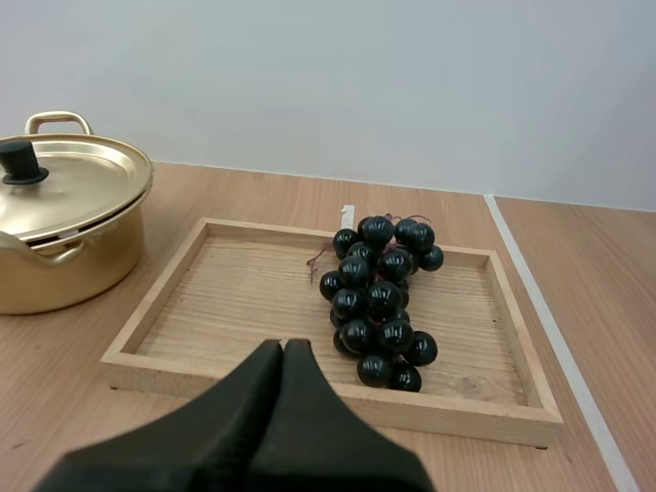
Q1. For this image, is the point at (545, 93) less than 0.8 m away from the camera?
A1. Yes.

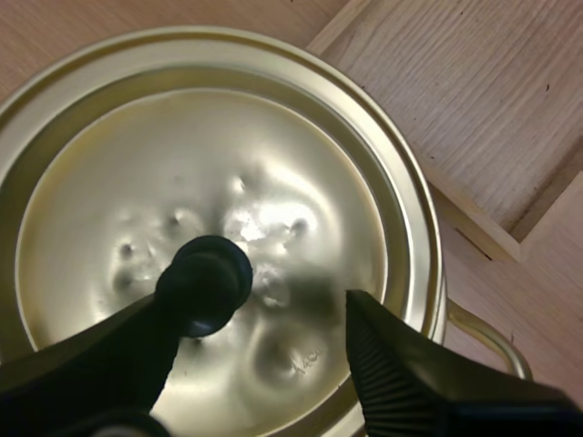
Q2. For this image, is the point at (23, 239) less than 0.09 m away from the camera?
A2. No.

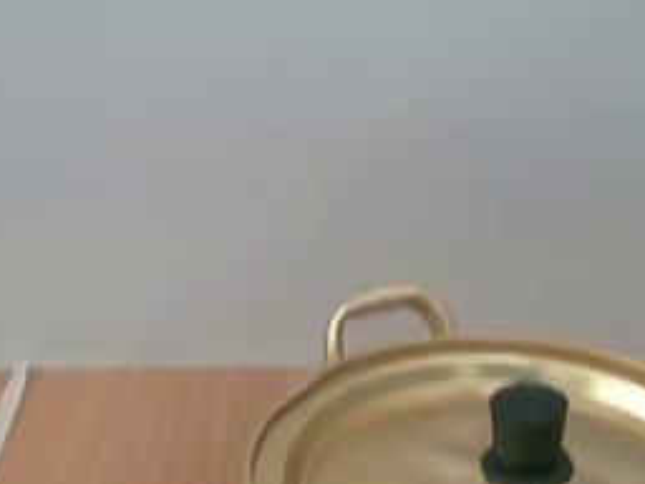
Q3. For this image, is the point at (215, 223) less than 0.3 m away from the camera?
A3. No.

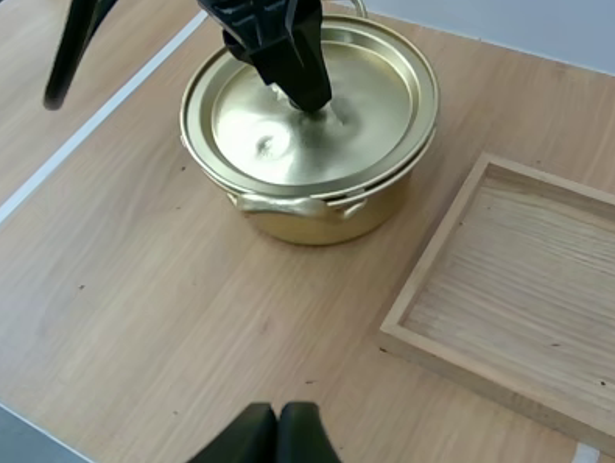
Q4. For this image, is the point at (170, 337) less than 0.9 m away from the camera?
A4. Yes.

